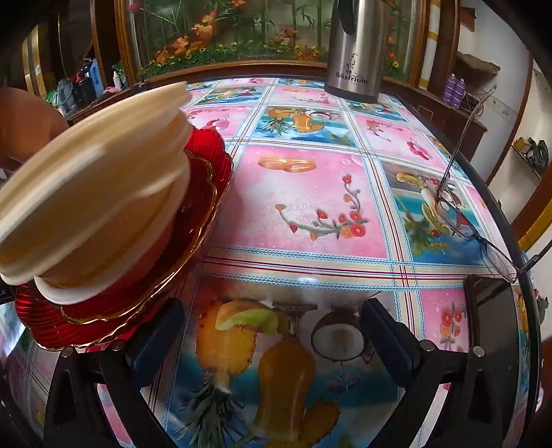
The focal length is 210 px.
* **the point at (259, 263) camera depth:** 13.9 cm
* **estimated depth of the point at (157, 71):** 88.6 cm
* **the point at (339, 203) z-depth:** 17.8 cm
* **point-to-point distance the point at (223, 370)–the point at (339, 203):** 15.6 cm
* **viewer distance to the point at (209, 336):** 10.9 cm
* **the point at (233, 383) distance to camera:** 9.4 cm
